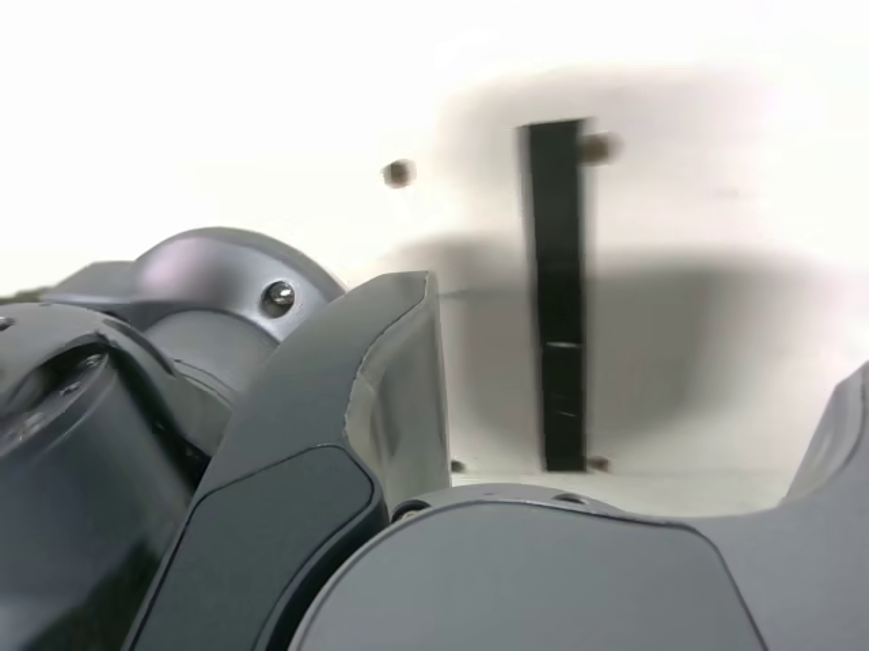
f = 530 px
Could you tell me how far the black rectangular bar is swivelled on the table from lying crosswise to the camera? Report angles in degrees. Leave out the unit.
81
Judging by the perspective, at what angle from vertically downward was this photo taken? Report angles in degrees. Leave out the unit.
32
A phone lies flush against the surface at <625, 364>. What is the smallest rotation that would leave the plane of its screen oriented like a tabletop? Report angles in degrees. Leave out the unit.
0
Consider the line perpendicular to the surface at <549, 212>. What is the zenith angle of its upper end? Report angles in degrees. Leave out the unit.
1
